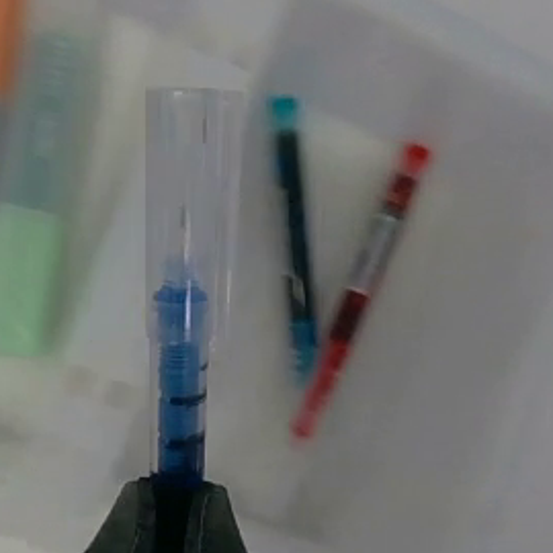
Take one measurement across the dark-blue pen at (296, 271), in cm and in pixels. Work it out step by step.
Physical span ≈ 10.0 cm
Edge pixels: (281, 94), (306, 382)
Span in the image = √((306 − 281)² + (382 − 94)²) = 289 px
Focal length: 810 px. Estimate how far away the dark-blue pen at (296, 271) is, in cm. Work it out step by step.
Distance = focal length × physical span / span in the image = 810 × 10.0 / 289 = 28.0 cm
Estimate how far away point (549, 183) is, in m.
0.243
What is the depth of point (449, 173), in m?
0.295
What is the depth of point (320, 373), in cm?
29.3
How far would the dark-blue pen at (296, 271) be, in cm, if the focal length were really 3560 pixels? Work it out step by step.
Distance = focal length × physical span / span in the image = 3560 × 10.0 / 289 = 123.2 cm
